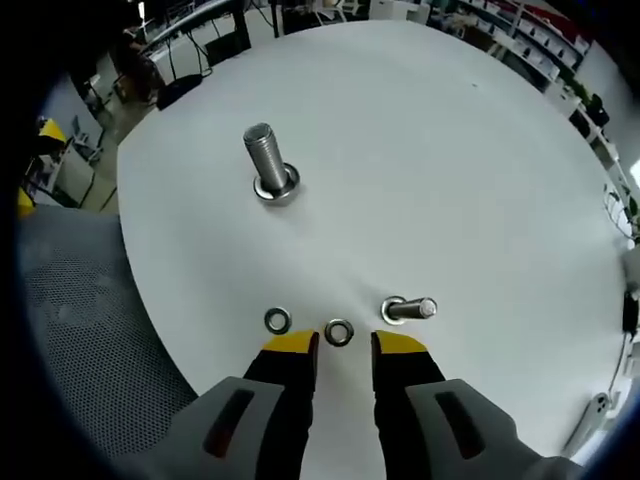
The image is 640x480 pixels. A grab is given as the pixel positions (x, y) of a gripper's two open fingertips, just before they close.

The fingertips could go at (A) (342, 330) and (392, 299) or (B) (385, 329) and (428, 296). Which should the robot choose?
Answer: B

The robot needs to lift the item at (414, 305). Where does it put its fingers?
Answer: [[387, 329], [424, 293]]

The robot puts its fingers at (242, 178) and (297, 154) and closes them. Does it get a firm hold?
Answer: Yes

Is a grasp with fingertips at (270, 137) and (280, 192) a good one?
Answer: Yes

